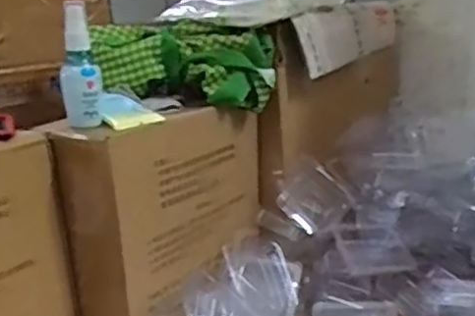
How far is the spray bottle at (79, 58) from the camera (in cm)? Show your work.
Opposite edges: (81, 0), (80, 129)
Actual span ~ 12.6 cm
Span in the image = sqrt((81 - 80)**2 + (129 - 0)**2) = 129 px
Focal length ~ 670 px
Distance from the camera = focal length * actual span / span in the image = 670 * 12.6 / 129 = 65.4 cm
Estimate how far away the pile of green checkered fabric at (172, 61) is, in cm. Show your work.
Opposite edges: (92, 53), (274, 70)
Actual span ~ 21.2 cm
Span in the image = sqrt((274 - 92)**2 + (70 - 53)**2) = 183 px
Distance from the camera = focal length * actual span / span in the image = 670 * 21.2 / 183 = 77.6 cm
